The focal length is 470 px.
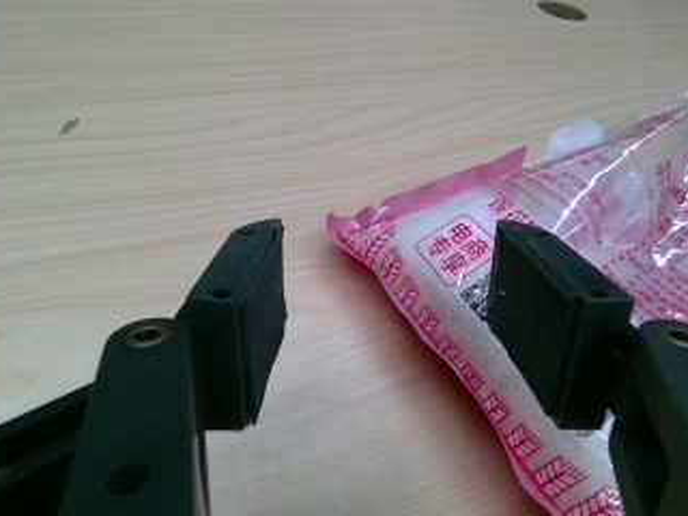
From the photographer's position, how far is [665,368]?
0.203ft

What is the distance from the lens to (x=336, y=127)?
0.895 feet

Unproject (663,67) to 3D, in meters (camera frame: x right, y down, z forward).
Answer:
(0.280, -0.167, 0.396)

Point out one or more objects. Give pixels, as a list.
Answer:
- pink-and-clear crinkled plastic food packet [646,248]

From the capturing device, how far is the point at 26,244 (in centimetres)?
19.2

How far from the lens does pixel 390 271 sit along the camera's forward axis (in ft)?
0.604

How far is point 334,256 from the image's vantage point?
0.207 meters

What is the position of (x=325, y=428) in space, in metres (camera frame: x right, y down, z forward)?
(-0.006, 0.057, 0.156)

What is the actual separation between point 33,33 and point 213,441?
0.299 m

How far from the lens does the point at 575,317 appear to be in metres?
0.075

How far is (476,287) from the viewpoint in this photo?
161mm

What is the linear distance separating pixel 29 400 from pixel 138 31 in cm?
26.8

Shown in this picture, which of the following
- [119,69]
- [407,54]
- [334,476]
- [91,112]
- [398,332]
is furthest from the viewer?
[407,54]

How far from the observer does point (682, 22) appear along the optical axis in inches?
19.21

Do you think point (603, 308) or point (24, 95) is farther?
point (24, 95)

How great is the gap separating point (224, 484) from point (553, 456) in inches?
3.89

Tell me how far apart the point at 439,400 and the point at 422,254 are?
0.054 meters

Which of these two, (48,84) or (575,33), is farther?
(575,33)
